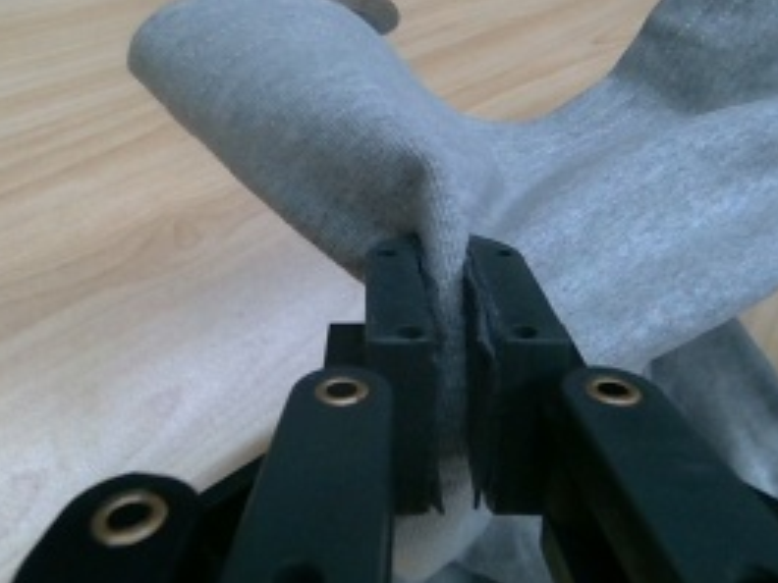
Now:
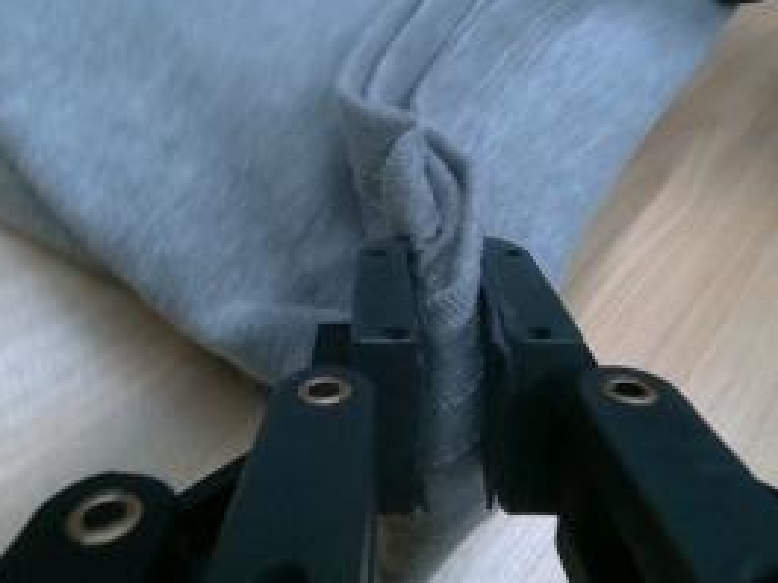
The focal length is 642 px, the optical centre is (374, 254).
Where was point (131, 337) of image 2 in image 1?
out of view
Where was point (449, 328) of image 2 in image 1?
moved
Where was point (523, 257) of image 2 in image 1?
on the gripper
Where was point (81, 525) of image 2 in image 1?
on the gripper
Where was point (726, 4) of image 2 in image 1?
moved
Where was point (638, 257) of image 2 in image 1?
out of view
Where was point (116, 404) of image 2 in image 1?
out of view
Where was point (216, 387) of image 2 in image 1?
out of view
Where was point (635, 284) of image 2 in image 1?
out of view
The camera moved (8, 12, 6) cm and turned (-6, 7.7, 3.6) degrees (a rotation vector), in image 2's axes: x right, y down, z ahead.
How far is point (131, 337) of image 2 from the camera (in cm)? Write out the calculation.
In image 1: out of view, so can't triangulate
Estimated depth ≈ 13.9 cm
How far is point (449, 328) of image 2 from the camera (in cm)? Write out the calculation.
In image 1: it moved, so can't triangulate
Estimated depth ≈ 8.8 cm
